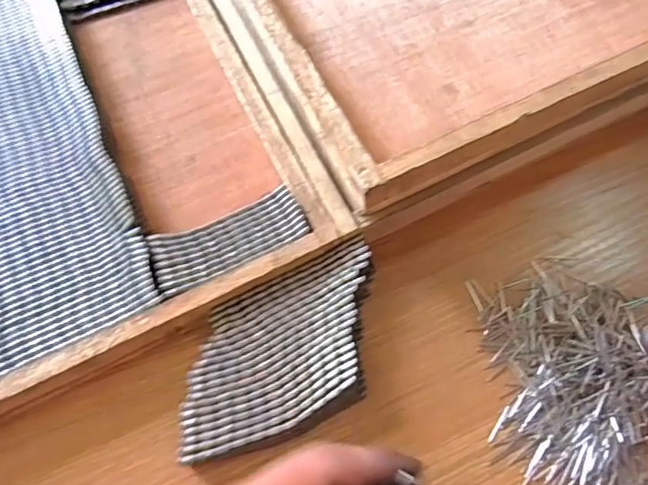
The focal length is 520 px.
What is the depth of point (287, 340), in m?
0.26
